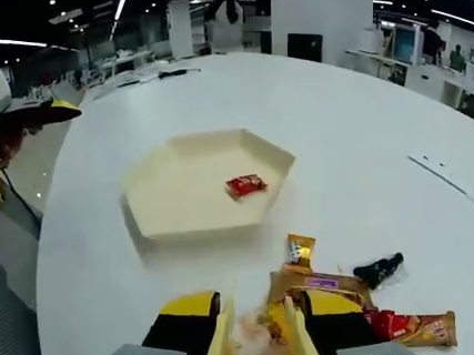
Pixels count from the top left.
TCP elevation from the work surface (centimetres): 6.3
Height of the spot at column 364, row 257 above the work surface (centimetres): 0.0
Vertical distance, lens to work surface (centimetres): 18.7
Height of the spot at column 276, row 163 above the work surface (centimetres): 1.6
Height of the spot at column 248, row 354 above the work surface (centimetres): 1.7
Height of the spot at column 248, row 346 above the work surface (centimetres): 1.8
